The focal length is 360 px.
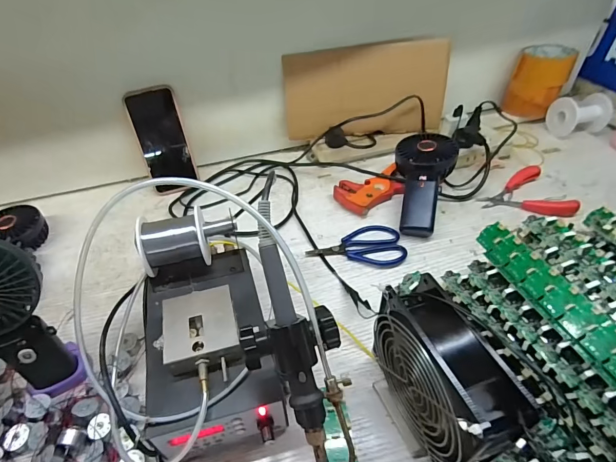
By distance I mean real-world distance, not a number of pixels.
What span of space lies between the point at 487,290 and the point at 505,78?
495mm

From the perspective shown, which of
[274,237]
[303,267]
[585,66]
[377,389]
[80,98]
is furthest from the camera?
[585,66]

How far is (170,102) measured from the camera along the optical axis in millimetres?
541

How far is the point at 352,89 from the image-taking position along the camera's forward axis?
0.60 meters

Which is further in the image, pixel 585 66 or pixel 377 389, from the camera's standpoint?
pixel 585 66

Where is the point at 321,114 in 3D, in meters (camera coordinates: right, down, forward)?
(0.021, -0.201, 0.620)

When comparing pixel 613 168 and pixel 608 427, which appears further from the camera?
pixel 613 168

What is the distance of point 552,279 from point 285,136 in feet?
1.45

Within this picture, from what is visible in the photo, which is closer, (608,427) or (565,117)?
(608,427)

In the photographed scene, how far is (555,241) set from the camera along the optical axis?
38.3cm

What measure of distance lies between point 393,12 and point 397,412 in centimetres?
69.2

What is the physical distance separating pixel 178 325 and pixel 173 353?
2.6 centimetres

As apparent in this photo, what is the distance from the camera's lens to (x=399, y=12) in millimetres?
700

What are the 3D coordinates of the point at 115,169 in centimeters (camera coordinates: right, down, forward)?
(-33.7, -10.8, 59.1)

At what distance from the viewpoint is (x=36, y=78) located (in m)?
0.50

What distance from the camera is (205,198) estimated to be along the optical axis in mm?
583

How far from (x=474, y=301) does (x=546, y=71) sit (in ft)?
1.58

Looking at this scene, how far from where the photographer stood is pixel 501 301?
0.38 meters

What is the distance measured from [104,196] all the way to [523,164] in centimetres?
68.6

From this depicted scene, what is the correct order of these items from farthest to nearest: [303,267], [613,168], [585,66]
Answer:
[585,66], [613,168], [303,267]

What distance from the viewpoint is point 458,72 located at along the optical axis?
2.406 ft

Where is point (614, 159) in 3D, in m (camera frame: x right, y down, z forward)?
(0.487, -0.114, 0.624)

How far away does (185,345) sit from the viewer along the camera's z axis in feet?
0.95
